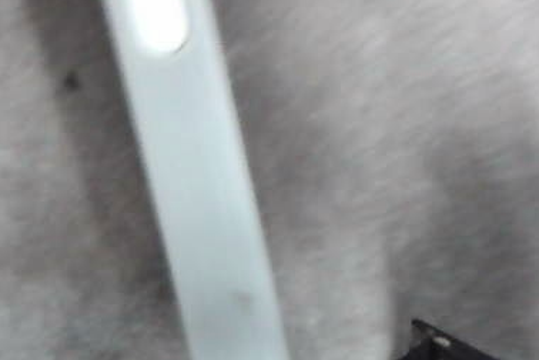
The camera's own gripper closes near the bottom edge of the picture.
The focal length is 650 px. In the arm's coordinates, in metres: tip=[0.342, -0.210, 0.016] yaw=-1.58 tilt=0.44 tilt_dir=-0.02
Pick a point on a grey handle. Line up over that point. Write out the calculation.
Grey handle: at (201, 257)
Going straight down, the gripper lands at: (191, 344)
Offset right in the picture ≈ 0.002 m
Offset up in the picture ≈ 0.018 m
Picture right, in the arm's axes = (cos(yaw), sin(yaw)) = (cos(-1.58), sin(-1.58)) = (-0.009, -1.000)
Picture up, in the arm's axes = (-sin(yaw), cos(yaw)) = (1.000, -0.009)
Move = offset right * picture right + offset up * picture up = 0.002 * (-0.009, -1.000) + 0.018 * (1.000, -0.009) = (0.018, -0.002) m
New position = tip + move = (0.342, -0.210) + (0.018, -0.002) = (0.360, -0.212) m
Length of the move = sqrt(0.018^2 + (-0.002)^2) = 0.018 m
Lined up before the move (within 0.02 m)? 0.018 < 0.02, so yes
